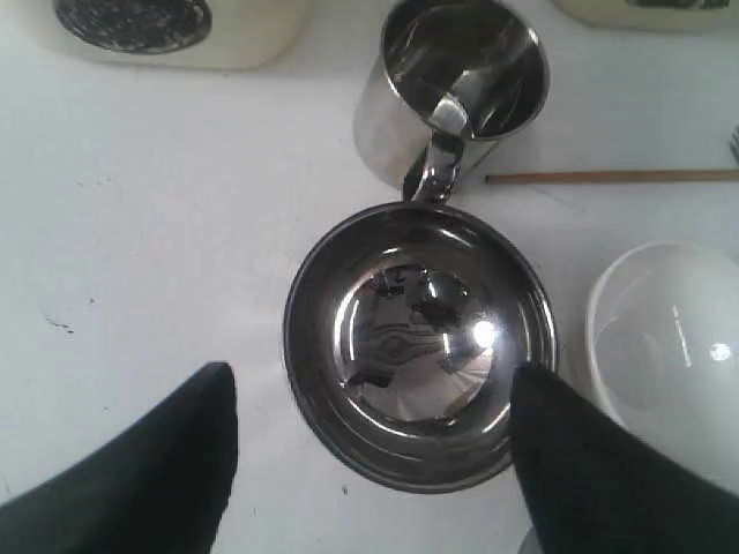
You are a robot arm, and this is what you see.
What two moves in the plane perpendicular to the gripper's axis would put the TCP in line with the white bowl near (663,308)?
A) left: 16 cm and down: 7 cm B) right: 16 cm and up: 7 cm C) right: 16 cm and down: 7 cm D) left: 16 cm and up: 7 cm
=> C) right: 16 cm and down: 7 cm
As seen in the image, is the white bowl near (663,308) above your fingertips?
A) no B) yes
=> B) yes
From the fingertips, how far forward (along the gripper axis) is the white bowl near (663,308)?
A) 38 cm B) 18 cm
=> B) 18 cm
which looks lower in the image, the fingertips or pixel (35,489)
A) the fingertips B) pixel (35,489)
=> B) pixel (35,489)
